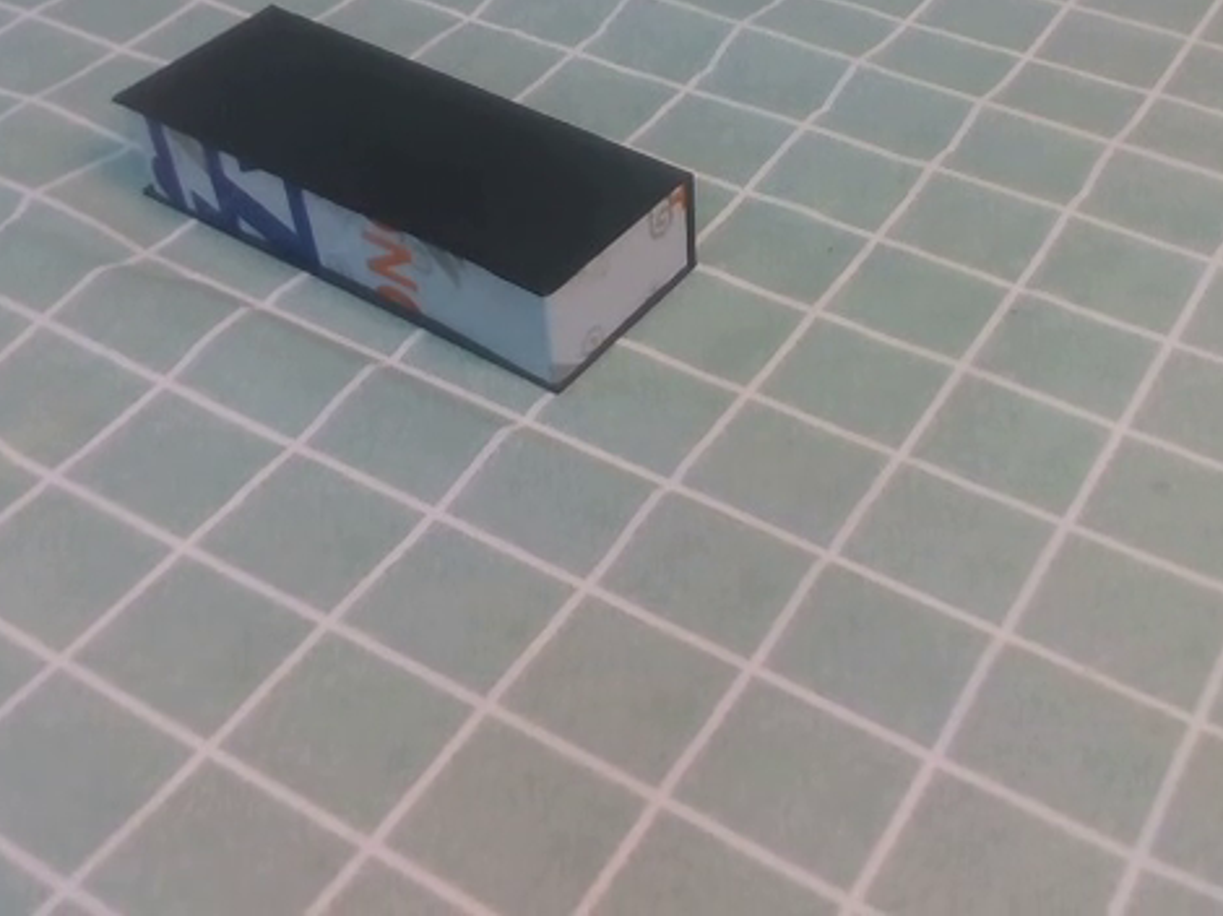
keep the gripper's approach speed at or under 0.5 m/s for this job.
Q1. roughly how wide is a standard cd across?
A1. a standard cd is about 12 cm across.

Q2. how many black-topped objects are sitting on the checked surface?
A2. there's just one.

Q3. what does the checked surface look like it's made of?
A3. it looks like it's made of fabric, going by the slightly wavy lines.

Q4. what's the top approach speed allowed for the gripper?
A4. 0.5 m/s

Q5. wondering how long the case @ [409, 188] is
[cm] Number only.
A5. 18.1

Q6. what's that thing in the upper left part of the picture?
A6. it's a long rectangular box with a plain black top and white printed sides.

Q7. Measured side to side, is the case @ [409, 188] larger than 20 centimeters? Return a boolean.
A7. False

